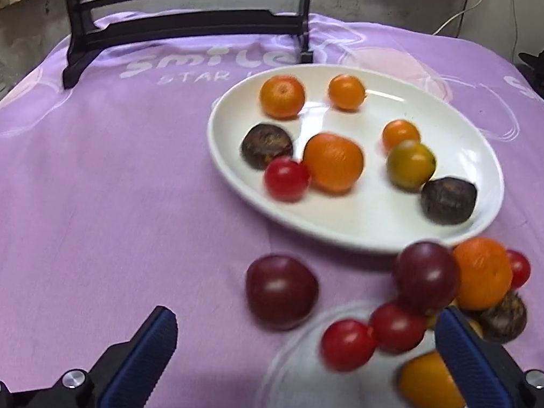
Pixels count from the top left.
Query: Seen from the camera, does reaching the yellow-orange fruit at pixel column 428, row 382 from its right put the hand between the dark plum at pixel column 280, row 291 and the yellow-orange fruit at pixel column 428, row 382?
Result: no
Query: To get the yellow-orange fruit at pixel column 428, row 382 out of the picture by the longest sideways route, do I slide it right or left?
Result: left
